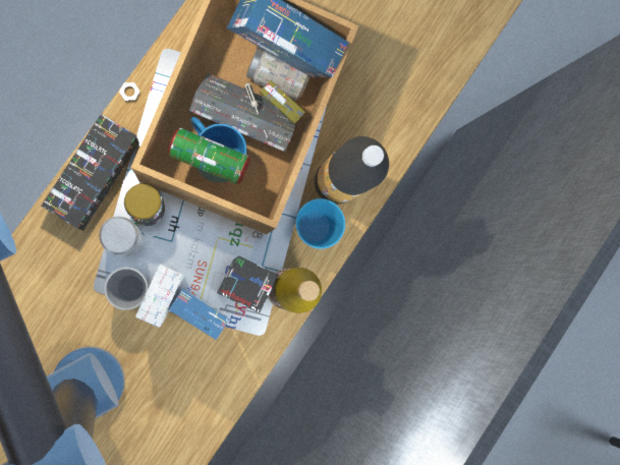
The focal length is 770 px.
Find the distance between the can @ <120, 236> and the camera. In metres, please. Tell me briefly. Approximately 1.30 meters.
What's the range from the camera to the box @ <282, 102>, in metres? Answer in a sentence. The camera is 1.33 meters from the box @ <282, 102>.
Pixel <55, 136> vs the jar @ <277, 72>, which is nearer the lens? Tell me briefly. the jar @ <277, 72>
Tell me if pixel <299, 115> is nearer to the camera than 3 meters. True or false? true
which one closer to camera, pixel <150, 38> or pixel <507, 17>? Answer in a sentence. The nearer one is pixel <507, 17>.
